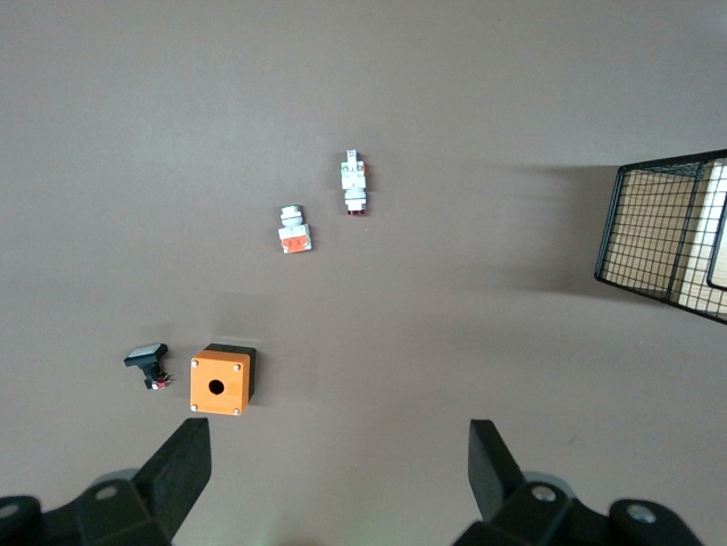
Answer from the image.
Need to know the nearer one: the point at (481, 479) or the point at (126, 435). The point at (481, 479) is nearer the lens.
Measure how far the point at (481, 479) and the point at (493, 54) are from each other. Straight line: 576 millimetres.
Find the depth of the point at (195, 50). The camera is 580 millimetres from the point at (195, 50).
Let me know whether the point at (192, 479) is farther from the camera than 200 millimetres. No
